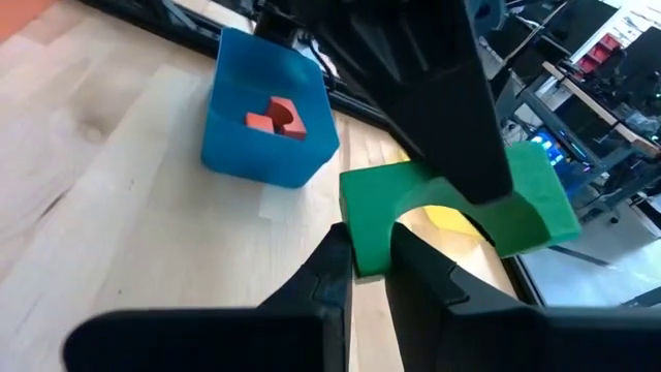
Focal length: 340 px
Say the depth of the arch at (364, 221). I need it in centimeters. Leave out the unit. 9.2
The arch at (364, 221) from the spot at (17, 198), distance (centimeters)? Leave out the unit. 25.9
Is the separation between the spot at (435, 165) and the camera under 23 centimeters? Yes.
